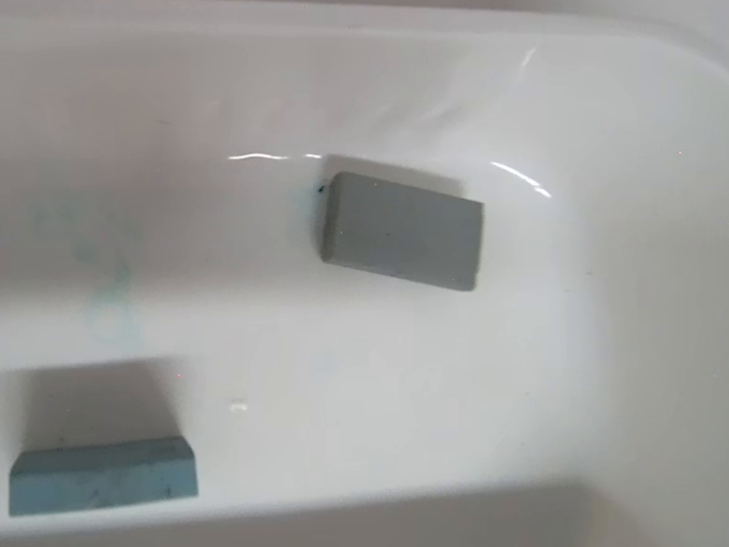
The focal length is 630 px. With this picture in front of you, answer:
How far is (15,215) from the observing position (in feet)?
0.491

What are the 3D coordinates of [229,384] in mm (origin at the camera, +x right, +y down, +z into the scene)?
(-38, 29, 174)

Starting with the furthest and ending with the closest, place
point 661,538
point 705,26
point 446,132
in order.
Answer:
point 705,26 → point 661,538 → point 446,132

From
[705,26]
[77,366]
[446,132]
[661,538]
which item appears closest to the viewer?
[77,366]

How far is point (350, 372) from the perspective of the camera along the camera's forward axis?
0.189 m

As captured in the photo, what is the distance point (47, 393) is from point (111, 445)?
0.022 m

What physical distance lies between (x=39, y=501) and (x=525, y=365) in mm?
144

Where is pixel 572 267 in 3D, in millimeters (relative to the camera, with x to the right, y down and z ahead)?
(60, -3, 221)

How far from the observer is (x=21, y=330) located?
5.90 inches

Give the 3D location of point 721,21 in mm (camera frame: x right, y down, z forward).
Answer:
(115, -82, 251)

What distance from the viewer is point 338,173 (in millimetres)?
184

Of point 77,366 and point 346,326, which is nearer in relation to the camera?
point 77,366

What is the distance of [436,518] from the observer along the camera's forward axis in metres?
0.199

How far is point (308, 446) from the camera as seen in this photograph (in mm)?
183

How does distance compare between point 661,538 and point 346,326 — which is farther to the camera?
point 661,538

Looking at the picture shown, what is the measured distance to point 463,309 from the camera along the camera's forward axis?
0.204 metres

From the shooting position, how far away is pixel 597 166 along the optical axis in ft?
0.652

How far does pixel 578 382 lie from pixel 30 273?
0.166 m

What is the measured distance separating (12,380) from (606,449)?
0.177 meters

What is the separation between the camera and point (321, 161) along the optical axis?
0.186m

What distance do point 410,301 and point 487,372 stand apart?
3.1 centimetres

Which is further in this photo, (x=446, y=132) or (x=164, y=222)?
(x=446, y=132)

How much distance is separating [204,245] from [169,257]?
0.011 m
